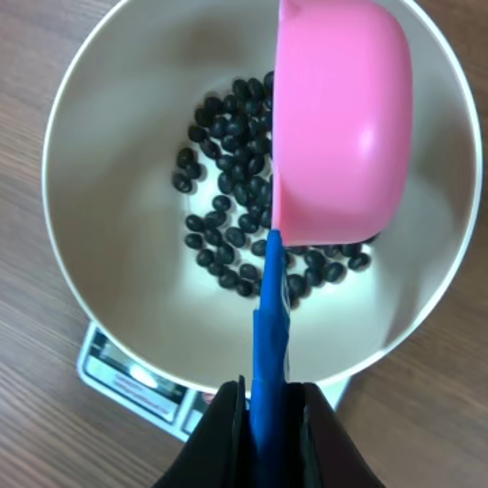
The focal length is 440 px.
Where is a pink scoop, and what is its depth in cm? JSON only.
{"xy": [342, 114], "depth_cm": 10.5}
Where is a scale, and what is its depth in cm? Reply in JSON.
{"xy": [164, 401], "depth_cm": 26.1}
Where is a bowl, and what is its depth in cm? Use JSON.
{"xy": [164, 53], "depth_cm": 19.5}
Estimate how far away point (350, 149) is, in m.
0.11
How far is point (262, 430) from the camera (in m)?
0.08
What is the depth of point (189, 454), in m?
0.06
